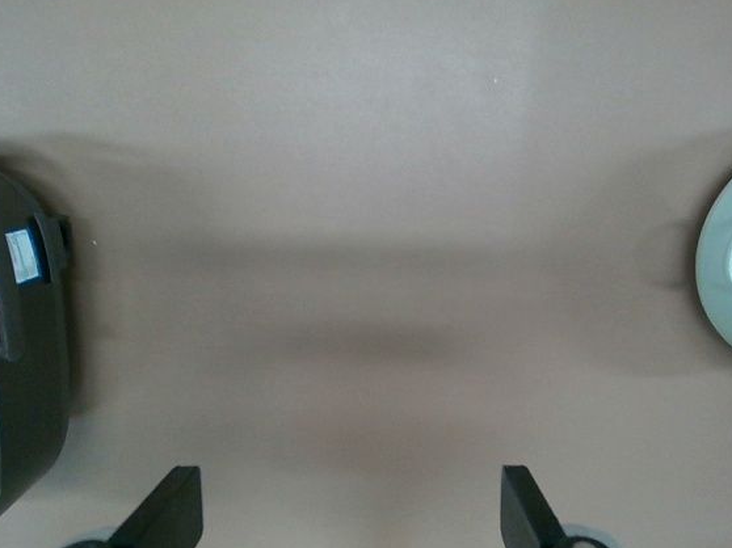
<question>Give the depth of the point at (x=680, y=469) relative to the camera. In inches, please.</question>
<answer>22.8 in</answer>
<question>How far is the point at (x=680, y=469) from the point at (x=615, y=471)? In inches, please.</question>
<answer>3.0 in</answer>
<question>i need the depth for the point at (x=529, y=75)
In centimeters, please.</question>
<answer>48.7 cm</answer>
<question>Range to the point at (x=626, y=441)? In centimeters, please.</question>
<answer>57.2 cm</answer>
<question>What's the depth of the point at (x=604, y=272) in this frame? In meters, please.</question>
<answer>0.528 m</answer>
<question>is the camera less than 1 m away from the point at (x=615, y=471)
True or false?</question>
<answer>true</answer>
